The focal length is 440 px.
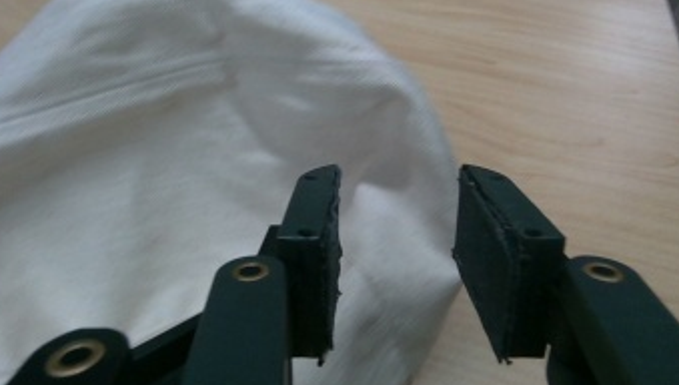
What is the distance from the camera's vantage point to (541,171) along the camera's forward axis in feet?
0.79

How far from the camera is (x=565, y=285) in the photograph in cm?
6.7

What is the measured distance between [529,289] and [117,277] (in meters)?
0.17

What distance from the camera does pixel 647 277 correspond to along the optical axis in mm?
199

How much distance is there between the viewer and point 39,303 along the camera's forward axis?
17.7 cm

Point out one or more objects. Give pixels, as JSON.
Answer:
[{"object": "cloth", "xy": [167, 143]}]

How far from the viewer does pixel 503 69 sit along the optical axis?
0.30 metres

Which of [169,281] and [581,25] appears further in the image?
[581,25]

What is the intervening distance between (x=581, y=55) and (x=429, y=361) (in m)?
0.26

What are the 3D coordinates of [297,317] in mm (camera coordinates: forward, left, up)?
(77, 7, -21)

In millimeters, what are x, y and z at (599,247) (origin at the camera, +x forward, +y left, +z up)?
(210, -129, -27)

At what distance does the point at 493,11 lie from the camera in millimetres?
355

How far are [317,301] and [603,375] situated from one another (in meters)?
0.04

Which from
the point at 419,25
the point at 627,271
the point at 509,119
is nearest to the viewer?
the point at 627,271

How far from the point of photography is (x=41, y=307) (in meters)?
0.18

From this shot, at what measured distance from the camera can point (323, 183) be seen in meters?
0.09

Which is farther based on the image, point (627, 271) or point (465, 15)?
point (465, 15)

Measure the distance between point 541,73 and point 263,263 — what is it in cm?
29.3
